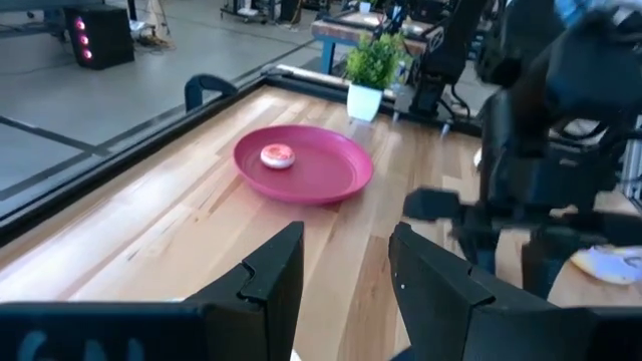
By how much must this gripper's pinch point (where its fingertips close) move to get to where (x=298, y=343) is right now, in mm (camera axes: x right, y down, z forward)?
(-31, 110, 152)

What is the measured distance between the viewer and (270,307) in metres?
0.06

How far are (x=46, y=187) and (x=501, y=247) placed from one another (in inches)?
21.02

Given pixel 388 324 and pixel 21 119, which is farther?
pixel 21 119

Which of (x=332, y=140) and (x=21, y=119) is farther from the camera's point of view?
(x=21, y=119)

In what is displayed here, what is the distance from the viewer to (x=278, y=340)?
0.225 ft

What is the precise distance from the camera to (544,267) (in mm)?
276

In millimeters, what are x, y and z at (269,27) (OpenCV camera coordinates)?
(-905, -2599, 5372)

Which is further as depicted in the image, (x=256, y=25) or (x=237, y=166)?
(x=256, y=25)

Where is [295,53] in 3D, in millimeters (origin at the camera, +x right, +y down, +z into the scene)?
(-420, -1931, 4802)

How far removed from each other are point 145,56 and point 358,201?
428.8cm

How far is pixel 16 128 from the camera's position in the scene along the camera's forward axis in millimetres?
2145

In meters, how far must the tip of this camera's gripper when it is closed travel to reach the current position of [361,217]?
0.30

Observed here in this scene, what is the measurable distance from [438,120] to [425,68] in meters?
0.11

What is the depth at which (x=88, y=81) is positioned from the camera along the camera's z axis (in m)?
2.96

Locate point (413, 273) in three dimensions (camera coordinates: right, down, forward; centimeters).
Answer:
(2.4, 2.3, 8.5)

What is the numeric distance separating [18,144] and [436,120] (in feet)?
8.23

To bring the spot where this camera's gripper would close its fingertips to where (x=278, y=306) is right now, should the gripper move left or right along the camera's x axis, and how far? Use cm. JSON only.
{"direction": "left", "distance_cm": 1.9}

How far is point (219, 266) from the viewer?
0.32m

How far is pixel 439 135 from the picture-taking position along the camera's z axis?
2.200 feet

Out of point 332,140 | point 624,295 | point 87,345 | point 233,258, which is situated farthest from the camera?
point 332,140

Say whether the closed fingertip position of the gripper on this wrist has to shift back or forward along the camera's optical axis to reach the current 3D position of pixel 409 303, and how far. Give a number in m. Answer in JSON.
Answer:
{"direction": "back", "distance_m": 0.022}

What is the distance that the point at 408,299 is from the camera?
0.09 m

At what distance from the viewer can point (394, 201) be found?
45.1 cm

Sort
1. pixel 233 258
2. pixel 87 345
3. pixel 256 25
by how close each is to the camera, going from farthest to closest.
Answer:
pixel 256 25 → pixel 233 258 → pixel 87 345

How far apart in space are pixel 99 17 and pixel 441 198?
155.01 inches

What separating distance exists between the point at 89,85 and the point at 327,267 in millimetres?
3456
